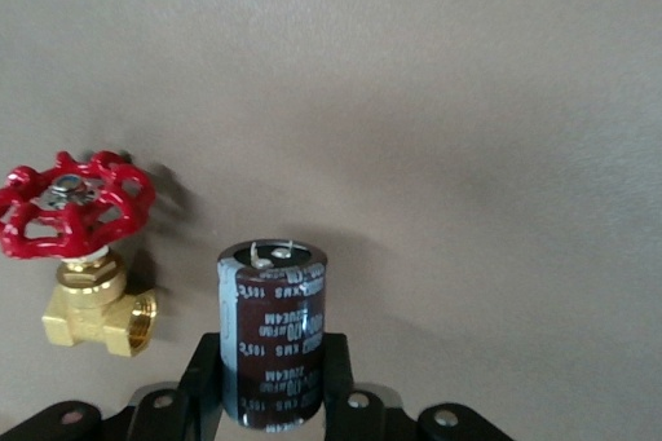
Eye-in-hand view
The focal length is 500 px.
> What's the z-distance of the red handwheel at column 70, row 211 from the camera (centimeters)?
It's 14.7 centimeters away.
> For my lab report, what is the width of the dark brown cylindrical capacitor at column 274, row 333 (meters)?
Looks like 0.029 meters.
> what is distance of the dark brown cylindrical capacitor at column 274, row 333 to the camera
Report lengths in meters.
The camera is 0.132 meters from the dark brown cylindrical capacitor at column 274, row 333.
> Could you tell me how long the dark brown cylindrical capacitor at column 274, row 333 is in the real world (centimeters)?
I make the dark brown cylindrical capacitor at column 274, row 333 about 5.3 centimeters.
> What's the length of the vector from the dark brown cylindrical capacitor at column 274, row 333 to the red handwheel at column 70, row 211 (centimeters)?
That's roughly 7.0 centimeters.
